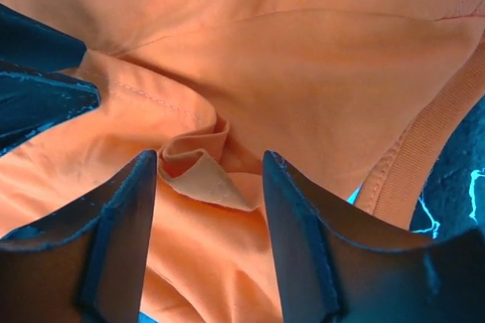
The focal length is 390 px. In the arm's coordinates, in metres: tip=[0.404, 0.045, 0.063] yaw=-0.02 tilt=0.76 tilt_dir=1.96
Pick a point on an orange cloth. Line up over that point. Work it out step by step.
Orange cloth: pixel (326, 29)
Where the gripper would land: (238, 135)
Offset right in the picture ≈ 0.038 m
Offset up in the picture ≈ 0.049 m
Picture right, in the arm's axes = (cos(yaw), sin(yaw)) = (cos(-0.02), sin(-0.02)) = (1.000, -0.020)
Picture up, in the arm's axes = (-sin(yaw), cos(yaw)) = (0.020, 1.000)
Move = offset right · picture right + offset up · picture up = 0.038 · (1.000, -0.020) + 0.049 · (0.020, 1.000) = (0.039, 0.048) m
Goal = tip + move = (0.404, 0.045) + (0.039, 0.048) = (0.443, 0.093) m
Length of the move = √(0.039² + 0.048²) = 0.062 m
Lined up to begin with (within 0.02 m)? 0.062 ≥ 0.02, so no
